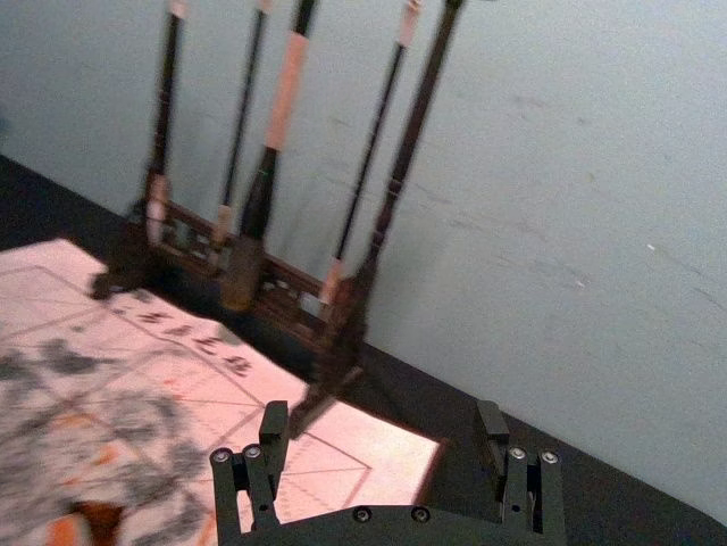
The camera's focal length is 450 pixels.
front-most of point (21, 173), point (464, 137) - point (464, 137)
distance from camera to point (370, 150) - 310mm
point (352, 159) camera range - 466mm
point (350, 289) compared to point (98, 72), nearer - point (350, 289)
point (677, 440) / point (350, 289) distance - 328mm
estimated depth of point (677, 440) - 398mm
